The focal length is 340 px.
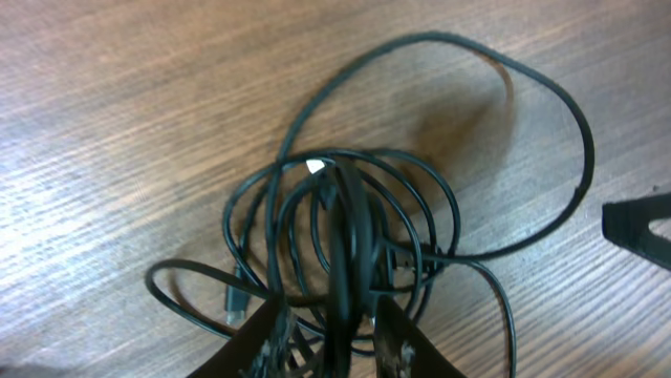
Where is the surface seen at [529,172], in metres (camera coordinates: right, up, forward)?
(0.118, 0.011, 0.206)

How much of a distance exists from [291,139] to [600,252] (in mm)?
219

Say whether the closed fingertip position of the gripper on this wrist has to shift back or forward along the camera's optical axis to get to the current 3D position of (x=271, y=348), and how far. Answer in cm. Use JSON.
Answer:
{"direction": "back", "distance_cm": 2.3}

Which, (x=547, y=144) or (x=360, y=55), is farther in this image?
(x=547, y=144)

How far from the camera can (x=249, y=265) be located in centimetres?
16.5

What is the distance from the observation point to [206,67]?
15.3 centimetres

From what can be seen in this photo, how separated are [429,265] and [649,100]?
195mm

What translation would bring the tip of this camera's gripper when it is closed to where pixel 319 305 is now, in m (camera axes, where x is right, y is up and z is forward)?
(-0.007, -0.024, 0.076)

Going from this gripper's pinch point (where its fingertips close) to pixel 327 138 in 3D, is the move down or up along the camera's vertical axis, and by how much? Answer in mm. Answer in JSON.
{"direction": "up", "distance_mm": 60}

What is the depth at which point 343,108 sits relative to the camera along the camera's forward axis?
0.562 ft

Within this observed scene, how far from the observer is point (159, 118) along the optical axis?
149 millimetres

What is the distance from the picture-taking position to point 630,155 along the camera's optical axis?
0.23m

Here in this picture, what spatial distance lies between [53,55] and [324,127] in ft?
0.38

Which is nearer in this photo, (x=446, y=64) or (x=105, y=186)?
(x=105, y=186)

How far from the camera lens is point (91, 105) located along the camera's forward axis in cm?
14.2

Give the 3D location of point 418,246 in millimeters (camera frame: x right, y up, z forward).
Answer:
(43, -29, 177)

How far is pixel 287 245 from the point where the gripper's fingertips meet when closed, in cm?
7.8

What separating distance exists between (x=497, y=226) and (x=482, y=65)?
0.09m

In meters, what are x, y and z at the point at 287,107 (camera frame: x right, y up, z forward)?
(-0.023, 0.040, 0.164)

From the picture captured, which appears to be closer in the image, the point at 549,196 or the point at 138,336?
the point at 138,336

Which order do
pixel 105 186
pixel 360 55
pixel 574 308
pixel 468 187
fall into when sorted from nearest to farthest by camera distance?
pixel 105 186, pixel 360 55, pixel 468 187, pixel 574 308

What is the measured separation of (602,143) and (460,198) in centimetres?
11.2

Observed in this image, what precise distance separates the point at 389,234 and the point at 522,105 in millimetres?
112

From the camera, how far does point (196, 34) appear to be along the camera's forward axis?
0.15m

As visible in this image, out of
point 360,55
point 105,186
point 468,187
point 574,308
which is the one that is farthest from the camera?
point 574,308

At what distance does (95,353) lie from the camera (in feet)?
0.49

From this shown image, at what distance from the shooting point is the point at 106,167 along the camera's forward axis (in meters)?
0.14
